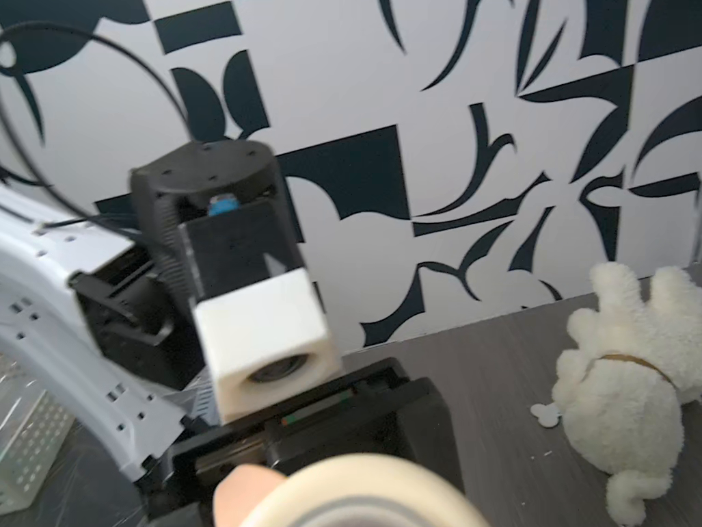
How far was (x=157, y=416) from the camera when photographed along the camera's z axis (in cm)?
42.0

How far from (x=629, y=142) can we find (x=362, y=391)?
2.181ft

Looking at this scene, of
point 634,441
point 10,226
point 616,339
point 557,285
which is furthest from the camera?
point 557,285

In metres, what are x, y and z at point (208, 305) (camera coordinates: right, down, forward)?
(-0.035, 0.010, 0.115)

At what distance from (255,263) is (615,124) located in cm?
69.4

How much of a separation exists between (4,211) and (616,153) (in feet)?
2.383

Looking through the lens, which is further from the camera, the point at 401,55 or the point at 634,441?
the point at 401,55

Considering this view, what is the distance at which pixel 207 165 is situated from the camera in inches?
8.31

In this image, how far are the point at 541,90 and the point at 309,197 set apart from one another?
35.0 centimetres

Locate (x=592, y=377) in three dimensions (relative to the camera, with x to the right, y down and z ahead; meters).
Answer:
(0.242, 0.107, 0.437)

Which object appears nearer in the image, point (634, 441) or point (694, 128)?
point (634, 441)

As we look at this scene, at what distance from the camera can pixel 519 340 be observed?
646 mm

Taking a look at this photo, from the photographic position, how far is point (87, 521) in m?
0.566

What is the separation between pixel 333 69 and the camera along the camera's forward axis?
606 millimetres

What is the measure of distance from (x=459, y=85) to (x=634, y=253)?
412 mm

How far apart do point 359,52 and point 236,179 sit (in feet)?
1.499

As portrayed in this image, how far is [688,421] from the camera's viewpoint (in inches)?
18.77

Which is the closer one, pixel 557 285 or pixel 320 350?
pixel 320 350

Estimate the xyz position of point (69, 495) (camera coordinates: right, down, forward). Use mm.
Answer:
(-371, 287, 610)

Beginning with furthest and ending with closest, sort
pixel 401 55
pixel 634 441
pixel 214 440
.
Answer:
pixel 401 55 > pixel 634 441 > pixel 214 440

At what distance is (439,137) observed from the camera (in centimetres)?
65.2

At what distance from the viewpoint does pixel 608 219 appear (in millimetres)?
719

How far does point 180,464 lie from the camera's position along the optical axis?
6.75 inches
